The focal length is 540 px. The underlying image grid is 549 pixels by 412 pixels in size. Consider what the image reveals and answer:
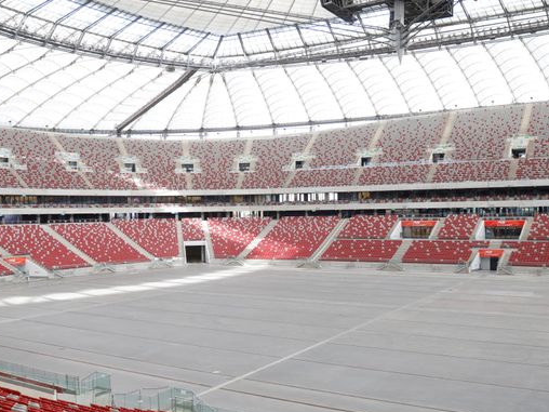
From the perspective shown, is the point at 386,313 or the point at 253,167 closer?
the point at 386,313

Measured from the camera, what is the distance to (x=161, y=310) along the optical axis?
3489cm

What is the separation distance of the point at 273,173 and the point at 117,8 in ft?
114

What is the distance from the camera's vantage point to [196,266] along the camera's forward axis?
6465 cm

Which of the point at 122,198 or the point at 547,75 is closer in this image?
the point at 547,75

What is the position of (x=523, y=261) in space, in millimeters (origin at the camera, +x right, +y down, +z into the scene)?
(24508, 5451, 53178)

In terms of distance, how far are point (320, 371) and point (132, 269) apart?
4287 cm

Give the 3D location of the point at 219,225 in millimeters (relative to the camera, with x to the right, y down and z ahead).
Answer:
(-7392, 2692, 73839)

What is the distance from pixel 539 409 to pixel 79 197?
6230cm

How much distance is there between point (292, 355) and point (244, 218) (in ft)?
169

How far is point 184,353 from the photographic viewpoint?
2440 centimetres

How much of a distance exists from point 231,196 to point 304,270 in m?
23.0

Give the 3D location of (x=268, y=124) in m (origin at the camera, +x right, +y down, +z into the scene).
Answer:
(-0.86, -11.78, 80.55)

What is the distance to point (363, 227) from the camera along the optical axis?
65995 mm

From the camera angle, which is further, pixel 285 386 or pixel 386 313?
pixel 386 313

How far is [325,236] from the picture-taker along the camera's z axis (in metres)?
66.7

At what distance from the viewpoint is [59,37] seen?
162 ft

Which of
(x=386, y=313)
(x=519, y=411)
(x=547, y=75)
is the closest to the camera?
(x=519, y=411)

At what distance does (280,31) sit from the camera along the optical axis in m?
55.2

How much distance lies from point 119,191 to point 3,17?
2958cm

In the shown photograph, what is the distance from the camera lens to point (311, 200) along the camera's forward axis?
7368cm

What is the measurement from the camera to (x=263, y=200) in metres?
76.6

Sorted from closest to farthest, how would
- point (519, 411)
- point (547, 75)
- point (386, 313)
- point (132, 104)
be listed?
point (519, 411), point (386, 313), point (547, 75), point (132, 104)
